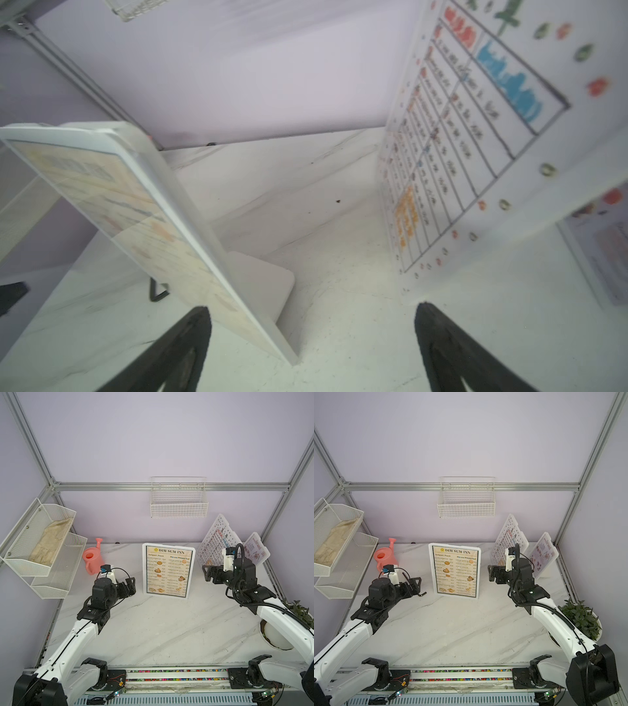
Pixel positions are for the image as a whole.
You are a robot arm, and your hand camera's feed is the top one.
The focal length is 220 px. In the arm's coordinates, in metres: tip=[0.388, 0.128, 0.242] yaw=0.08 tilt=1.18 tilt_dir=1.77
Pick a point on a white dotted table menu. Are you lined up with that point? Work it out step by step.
White dotted table menu: pixel (476, 136)
Spot straight below the gripper: (367, 364)
Offset right in the picture ≈ 0.113 m
Offset up in the picture ≈ 0.104 m
Picture right, in the arm's axes = (cos(yaw), sin(yaw)) = (cos(0.08), sin(0.08)) = (0.997, 0.080)
Picture up, in the arm's axes = (-sin(yaw), cos(yaw)) = (-0.080, 0.997)
Move = offset right × picture right + offset up × picture up = 0.113 × (0.997, 0.080) + 0.104 × (-0.080, 0.997) = (0.104, 0.113) m
Goal = tip + move = (0.388, 0.128) + (0.104, 0.113) = (0.492, 0.241) m
Length of the move = √(0.104² + 0.113²) = 0.154 m
Lined up (within 0.02 m)? 0.154 ≥ 0.02, so no
